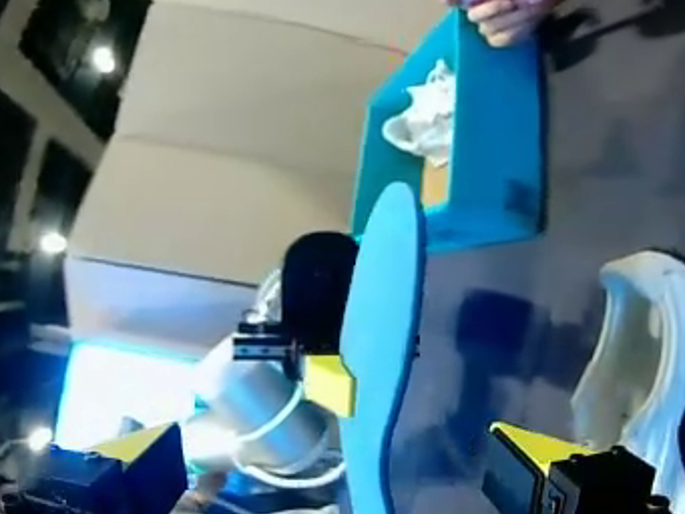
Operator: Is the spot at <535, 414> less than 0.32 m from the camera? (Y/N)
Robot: N
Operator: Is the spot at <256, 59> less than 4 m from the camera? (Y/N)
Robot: Y
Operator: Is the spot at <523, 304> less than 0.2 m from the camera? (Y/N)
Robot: N
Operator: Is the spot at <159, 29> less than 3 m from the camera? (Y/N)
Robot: Y
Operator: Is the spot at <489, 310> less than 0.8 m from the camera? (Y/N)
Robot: Y
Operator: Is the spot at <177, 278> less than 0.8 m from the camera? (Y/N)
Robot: N
